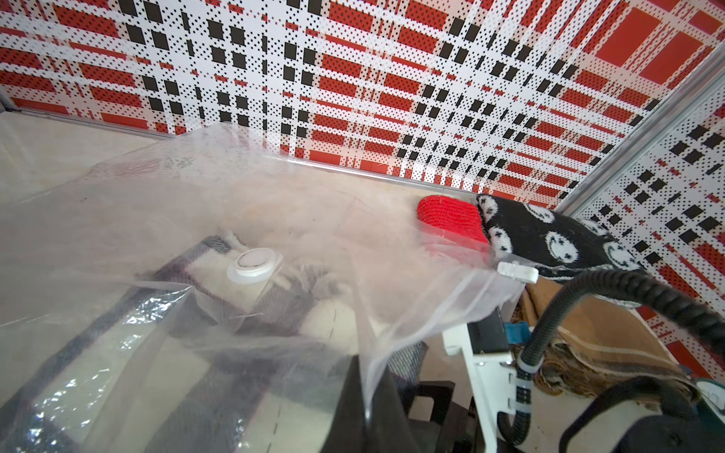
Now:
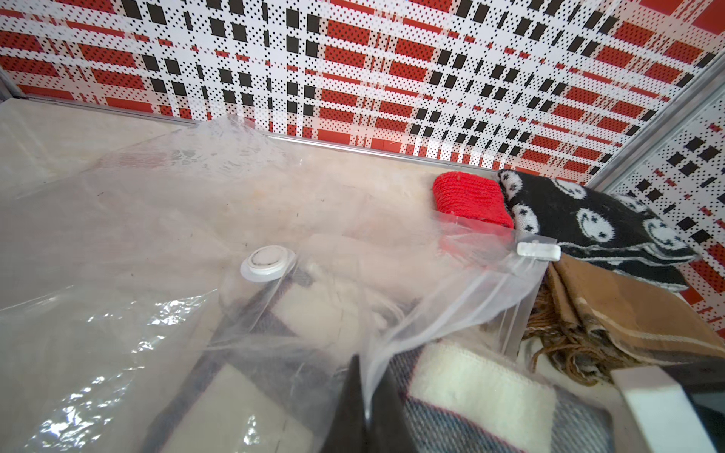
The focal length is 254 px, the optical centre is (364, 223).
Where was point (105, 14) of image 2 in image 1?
[109, 38]
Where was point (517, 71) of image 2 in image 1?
[493, 106]
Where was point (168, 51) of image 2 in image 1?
[168, 73]
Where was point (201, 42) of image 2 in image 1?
[201, 67]
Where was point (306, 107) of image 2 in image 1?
[299, 129]
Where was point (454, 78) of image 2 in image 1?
[437, 110]
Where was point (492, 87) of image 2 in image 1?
[471, 119]
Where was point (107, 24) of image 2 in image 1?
[110, 47]
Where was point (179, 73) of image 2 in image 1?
[177, 93]
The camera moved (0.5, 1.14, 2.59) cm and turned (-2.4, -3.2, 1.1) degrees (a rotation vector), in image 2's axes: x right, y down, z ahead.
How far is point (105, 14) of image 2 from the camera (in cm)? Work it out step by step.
In image 1: (109, 38)
Lens distortion: small, but non-square pixels can throw off triangulation
Depth by eye: about 36.4 cm
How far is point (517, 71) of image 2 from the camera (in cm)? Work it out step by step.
In image 1: (493, 106)
Lens distortion: small, but non-square pixels can throw off triangulation
Depth by eye: about 47.5 cm
